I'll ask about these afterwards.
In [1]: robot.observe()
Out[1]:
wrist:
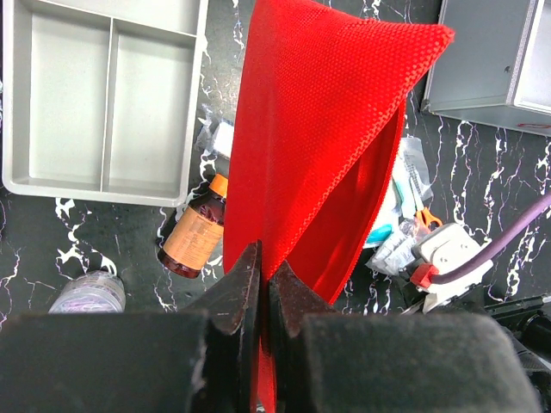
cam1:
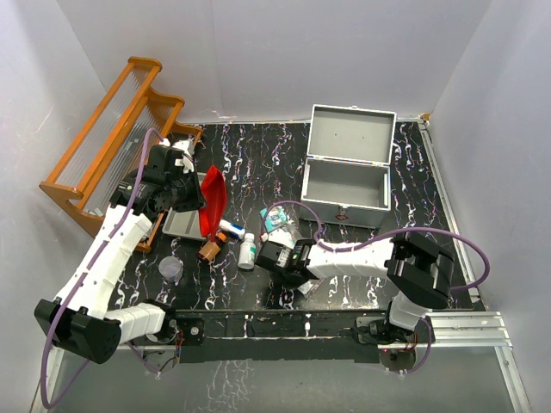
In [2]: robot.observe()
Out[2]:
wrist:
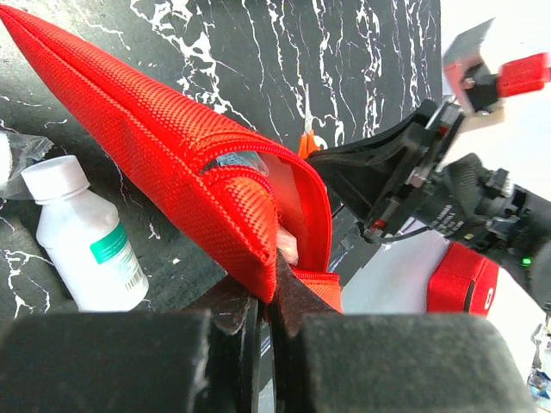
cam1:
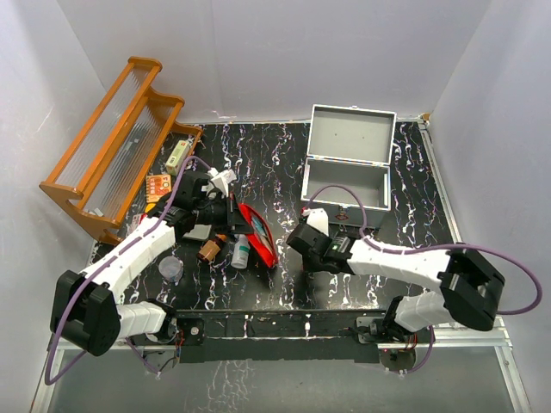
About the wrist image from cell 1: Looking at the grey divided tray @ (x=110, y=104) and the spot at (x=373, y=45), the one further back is the grey divided tray @ (x=110, y=104).
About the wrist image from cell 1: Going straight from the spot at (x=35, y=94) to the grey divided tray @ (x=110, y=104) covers 0.062 m.
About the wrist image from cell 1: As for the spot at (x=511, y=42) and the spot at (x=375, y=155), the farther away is the spot at (x=511, y=42).
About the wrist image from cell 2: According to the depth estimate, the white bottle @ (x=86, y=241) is 0.189 m from the camera.
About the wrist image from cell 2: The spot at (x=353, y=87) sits 0.422 m from the camera.
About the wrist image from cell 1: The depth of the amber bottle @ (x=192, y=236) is 0.308 m.
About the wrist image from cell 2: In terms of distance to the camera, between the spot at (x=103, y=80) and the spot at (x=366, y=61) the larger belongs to the spot at (x=366, y=61).
